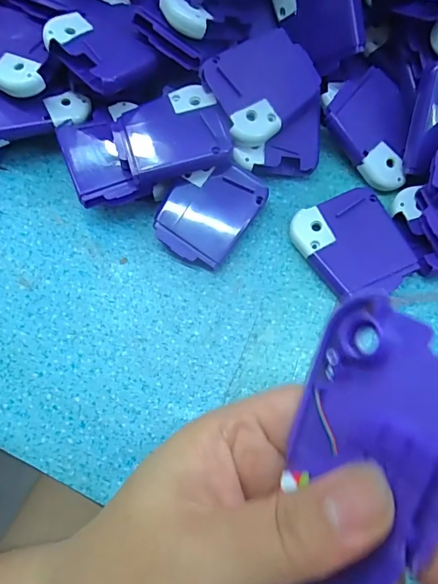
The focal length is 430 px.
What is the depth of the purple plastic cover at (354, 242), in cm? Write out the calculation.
Edge pixels: (326, 200), (388, 292)
Real span ≈ 6.1 cm
Span in the image = √((388 - 326)² + (292 - 200)²) = 111 px
Distance = focal length · real span / span in the image = 430 · 6.1 / 111 = 23.6 cm
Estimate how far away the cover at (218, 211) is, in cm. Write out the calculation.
Edge pixels: (240, 168), (176, 255)
Real span ≈ 6.1 cm
Span in the image = √((240 - 176)² + (255 - 168)²) = 108 px
Distance = focal length · real span / span in the image = 430 · 6.1 / 108 = 24.3 cm
